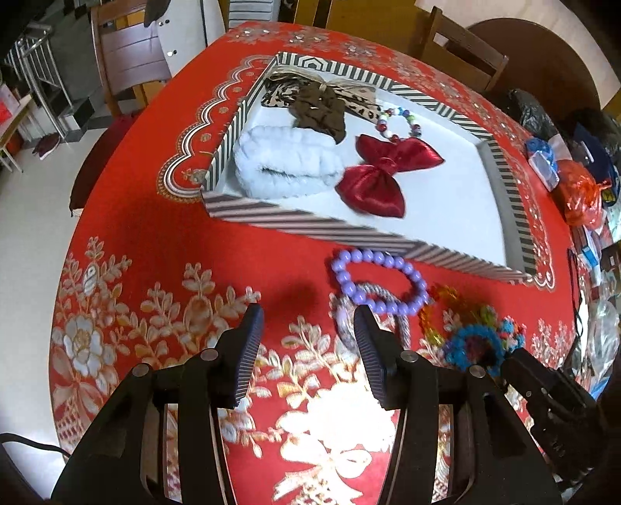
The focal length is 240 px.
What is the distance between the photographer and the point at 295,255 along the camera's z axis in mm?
169

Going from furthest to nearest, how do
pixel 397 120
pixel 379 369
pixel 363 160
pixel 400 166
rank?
1. pixel 397 120
2. pixel 363 160
3. pixel 400 166
4. pixel 379 369

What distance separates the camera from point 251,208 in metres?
0.144

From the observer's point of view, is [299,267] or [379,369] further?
[299,267]

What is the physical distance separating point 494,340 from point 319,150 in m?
0.224

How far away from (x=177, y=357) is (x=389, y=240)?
0.162 meters

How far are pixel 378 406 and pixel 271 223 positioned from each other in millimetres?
153

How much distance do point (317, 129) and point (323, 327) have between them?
0.162 m

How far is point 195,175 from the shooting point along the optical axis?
0.578 feet

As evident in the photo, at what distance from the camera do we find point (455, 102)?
1.098 feet

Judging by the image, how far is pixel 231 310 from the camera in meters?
0.148

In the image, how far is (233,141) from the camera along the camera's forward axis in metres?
0.166

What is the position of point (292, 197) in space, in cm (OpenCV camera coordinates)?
(-1.2, -4.4, 18.1)

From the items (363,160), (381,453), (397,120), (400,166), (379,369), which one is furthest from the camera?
(397,120)

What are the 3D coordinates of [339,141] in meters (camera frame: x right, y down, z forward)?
(0.028, -0.098, 0.191)

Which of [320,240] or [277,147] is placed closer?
[277,147]

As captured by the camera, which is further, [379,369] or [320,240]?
[320,240]

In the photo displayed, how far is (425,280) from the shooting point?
18.2 cm

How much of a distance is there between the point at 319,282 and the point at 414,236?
94mm

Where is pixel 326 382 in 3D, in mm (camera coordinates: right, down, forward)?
(13, 86, 143)

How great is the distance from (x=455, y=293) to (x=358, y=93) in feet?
0.732

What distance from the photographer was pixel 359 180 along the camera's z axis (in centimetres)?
18.2

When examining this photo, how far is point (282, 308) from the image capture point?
0.155 meters
